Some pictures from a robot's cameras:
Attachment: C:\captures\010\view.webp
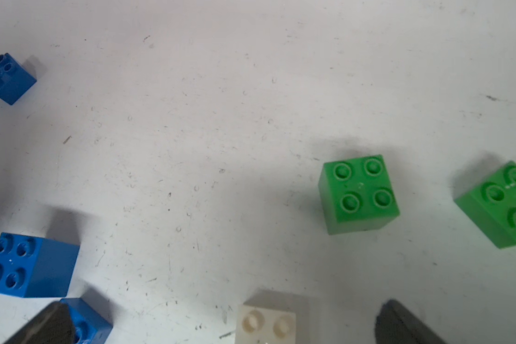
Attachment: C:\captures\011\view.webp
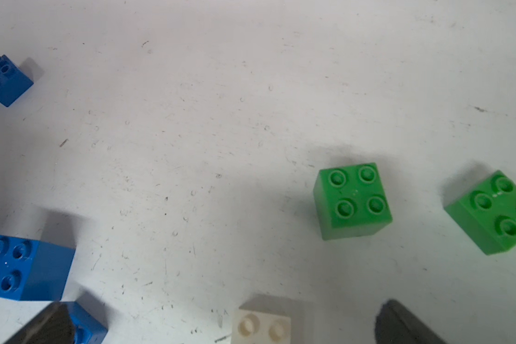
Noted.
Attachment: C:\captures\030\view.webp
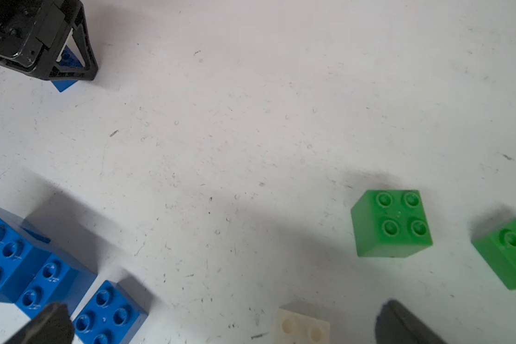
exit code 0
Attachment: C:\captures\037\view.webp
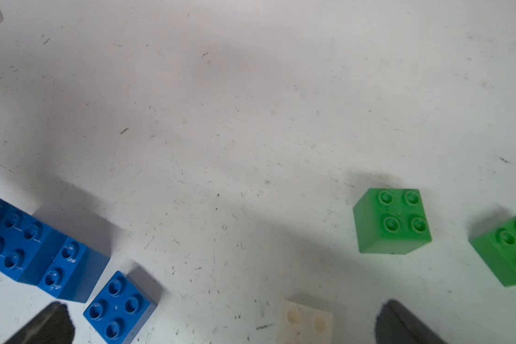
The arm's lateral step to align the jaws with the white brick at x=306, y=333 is 4.8 cm right.
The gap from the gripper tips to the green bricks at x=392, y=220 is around 14.4 cm.
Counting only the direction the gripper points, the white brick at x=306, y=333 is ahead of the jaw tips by 5.5 cm.
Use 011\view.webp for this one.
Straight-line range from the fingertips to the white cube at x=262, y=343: 8.8 cm.
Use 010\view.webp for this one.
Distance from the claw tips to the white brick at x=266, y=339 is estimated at 8.5 cm.
